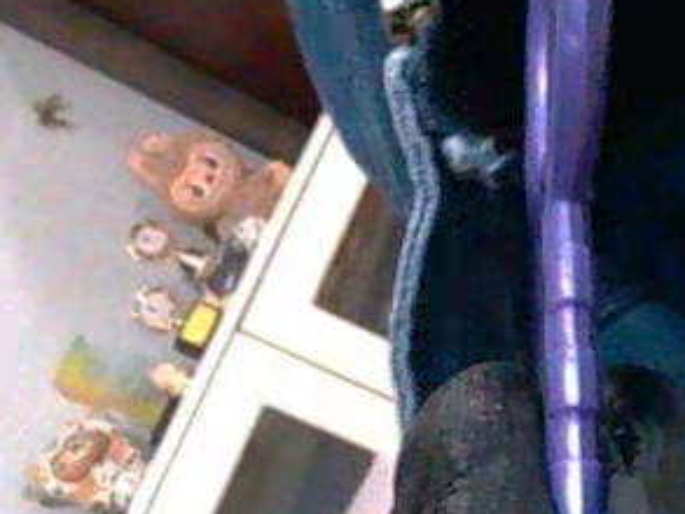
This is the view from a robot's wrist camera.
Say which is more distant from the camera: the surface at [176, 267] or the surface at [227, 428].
the surface at [176, 267]

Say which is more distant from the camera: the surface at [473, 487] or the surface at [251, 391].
the surface at [251, 391]

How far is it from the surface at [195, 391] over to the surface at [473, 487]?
around 97.2cm

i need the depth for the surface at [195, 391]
around 101.8cm

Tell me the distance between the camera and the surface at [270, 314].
around 102.1cm

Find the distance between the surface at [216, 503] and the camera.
around 97.1cm

